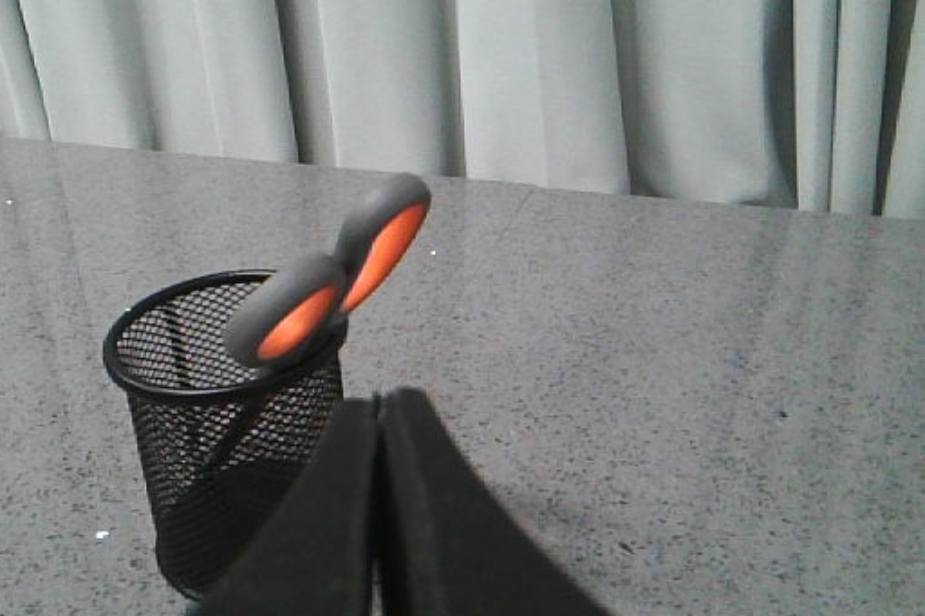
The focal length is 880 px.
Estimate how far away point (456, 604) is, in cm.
6.8
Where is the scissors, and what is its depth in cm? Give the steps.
Position in the image: (308, 300)
Edge pixels: (236, 359), (429, 195)
Span in pixels = sqrt((429 - 236)^2 + (359 - 195)^2) = 253 px
True span ≈ 7.2 cm
Depth = focal length * true span / span in pixels = 880 * 7.2 / 253 = 25.0 cm
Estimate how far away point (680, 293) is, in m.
0.52
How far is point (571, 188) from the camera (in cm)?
67.1
